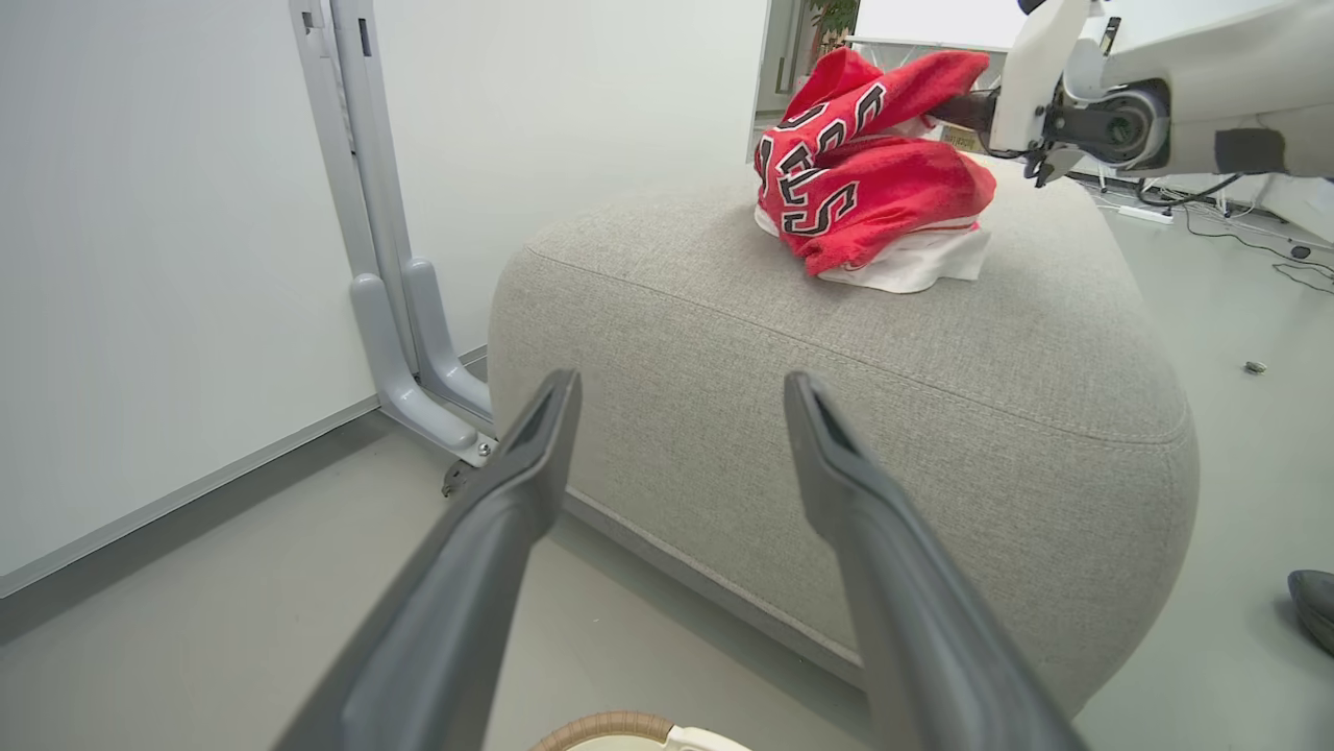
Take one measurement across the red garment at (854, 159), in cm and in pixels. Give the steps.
True size: about 14.3 cm
Endpoints: (754, 165), (960, 154)
Size in pixels = sqrt((960 - 754)^2 + (165 - 154)^2) = 206 px
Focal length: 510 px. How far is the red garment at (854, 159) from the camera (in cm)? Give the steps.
Distance from the camera = focal length * true size / size in pixels = 510 * 14.3 / 206 = 35.4 cm
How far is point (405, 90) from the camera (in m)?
0.57
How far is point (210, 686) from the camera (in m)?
0.41
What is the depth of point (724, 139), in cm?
122.6
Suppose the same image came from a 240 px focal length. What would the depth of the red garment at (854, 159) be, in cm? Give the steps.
Distance from the camera = focal length * true size / size in pixels = 240 * 14.3 / 206 = 16.7 cm
